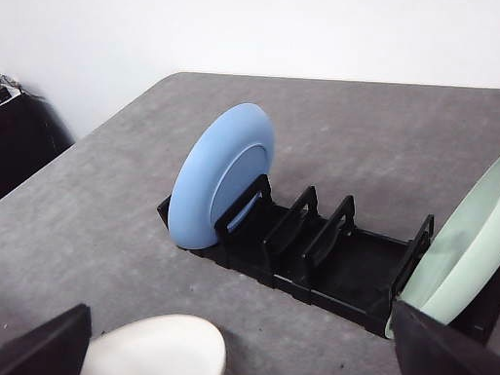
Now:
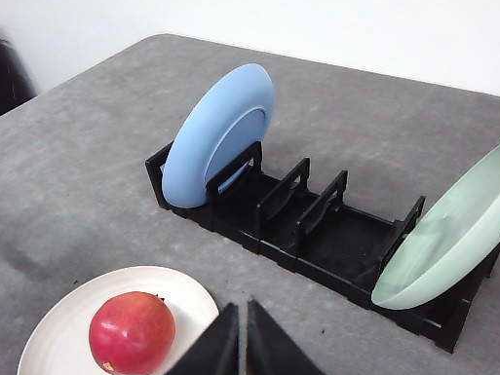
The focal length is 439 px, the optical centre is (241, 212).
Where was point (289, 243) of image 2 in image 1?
[301, 275]
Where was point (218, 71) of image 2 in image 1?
[230, 103]
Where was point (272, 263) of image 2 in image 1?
[288, 296]
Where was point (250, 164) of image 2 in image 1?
[260, 196]
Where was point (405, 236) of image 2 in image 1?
[421, 256]
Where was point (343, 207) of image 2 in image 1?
[356, 231]
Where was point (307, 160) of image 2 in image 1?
[312, 188]
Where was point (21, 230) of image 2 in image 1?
[54, 284]
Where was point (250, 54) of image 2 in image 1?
[260, 80]
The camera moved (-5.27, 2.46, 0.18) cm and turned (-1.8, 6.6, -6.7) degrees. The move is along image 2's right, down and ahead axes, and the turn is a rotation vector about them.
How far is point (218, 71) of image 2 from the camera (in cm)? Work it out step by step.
Same point in image 1: (230, 103)
Lens distortion: small
Corrected for the turn = (230, 103) rotated by (1.8, -6.6, 6.7) degrees = (193, 84)
Shift in x = 193 − 218 = -25 px
Pixels from centre = 193 − 241 = -48 px
Depth = (focal length × move right − pixels from centre × move ahead) / shift = (439 × (-5.27) − (-48) × 0.18) / (-25) = (-2313.53 − (-8.64)) / (-25) = -2304.89 / (-25) = 92.2 cm
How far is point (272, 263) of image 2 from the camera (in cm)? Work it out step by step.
Same point in image 1: (288, 296)
Lens distortion: small
Corrected for the turn = (288, 296) rotated by (1.8, -6.6, 6.7) degrees = (228, 283)
Shift in x = 228 − 272 = -44 px
Pixels from centre = 228 − 241 = -13 px
Depth = (focal length × move right − pixels from centre × move ahead) / shift = (439 × (-5.27) − (-13) × 0.18) / (-44) = (-2313.53 − (-2.34)) / (-44) = -2311.19 / (-44) = 52.5 cm
